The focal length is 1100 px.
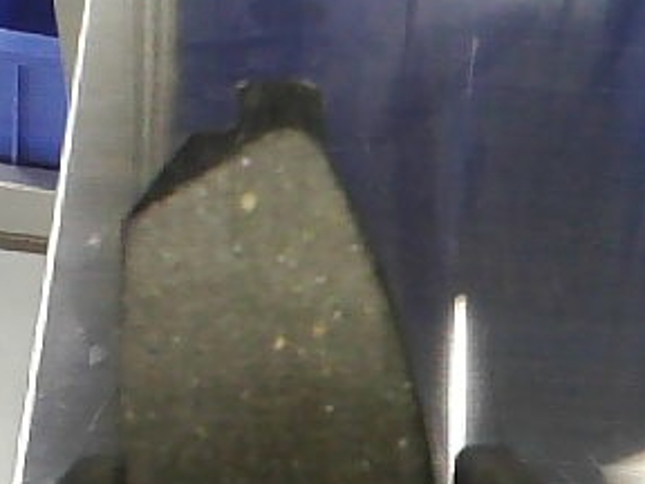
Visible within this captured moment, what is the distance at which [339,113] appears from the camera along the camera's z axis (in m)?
0.388

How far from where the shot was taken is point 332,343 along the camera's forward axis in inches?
4.56

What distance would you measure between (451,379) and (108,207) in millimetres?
123

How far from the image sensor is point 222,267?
0.386 ft

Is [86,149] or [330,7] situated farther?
[330,7]

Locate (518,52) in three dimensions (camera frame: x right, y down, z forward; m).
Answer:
(0.073, -0.071, 0.416)

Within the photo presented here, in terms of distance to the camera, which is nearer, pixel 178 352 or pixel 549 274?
pixel 178 352

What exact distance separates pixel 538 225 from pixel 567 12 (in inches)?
4.21

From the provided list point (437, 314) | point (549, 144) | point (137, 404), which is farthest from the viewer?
point (549, 144)

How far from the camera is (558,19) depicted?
0.429m

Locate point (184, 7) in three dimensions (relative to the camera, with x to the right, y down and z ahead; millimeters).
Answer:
(-51, -87, 410)

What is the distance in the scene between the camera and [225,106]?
1.263ft

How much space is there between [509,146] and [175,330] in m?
0.287

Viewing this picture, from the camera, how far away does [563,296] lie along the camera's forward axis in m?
0.354

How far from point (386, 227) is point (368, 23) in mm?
95

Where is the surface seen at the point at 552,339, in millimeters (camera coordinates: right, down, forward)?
(71, 30, 344)

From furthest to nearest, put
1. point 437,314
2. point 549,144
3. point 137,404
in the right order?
point 549,144, point 437,314, point 137,404

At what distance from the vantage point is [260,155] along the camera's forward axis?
12.1cm

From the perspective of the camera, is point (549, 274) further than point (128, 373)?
Yes

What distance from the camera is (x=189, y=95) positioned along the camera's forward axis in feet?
1.267

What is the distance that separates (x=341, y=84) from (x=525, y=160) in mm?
70

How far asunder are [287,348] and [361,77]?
0.292 m

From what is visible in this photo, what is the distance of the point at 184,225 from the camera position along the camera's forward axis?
0.119 m
